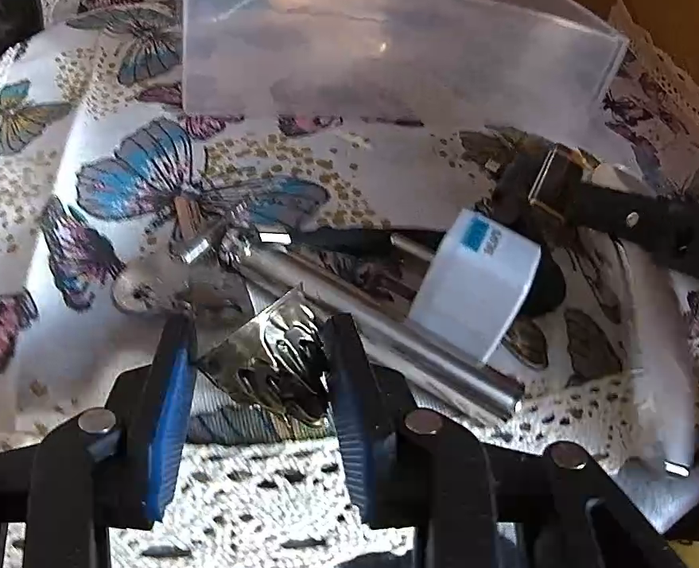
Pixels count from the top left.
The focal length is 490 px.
camera proximity point 19,37 vs point 315,407	Point 315,407
depth of point 402,146	22.3cm
Euclidean distance point 654,106 to point 315,407	44.6cm
point 654,106 depth value	38.1cm
point 245,99 range from camera	20.4cm
point 253,476 or point 515,353 in front	Point 253,476
point 253,476–point 245,99 distance	16.1cm
